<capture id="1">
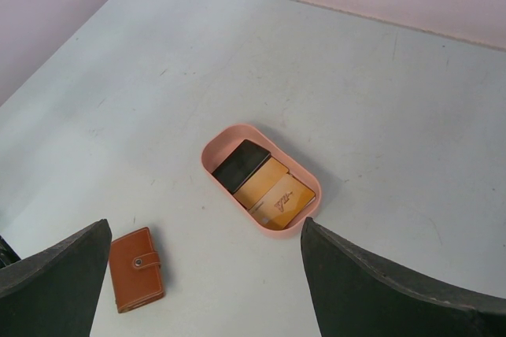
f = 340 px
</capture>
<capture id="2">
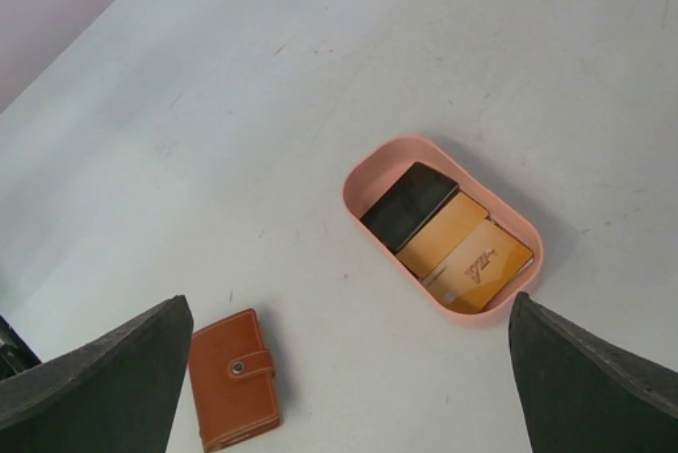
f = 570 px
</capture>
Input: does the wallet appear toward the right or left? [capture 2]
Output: Left
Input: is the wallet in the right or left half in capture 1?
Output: Left
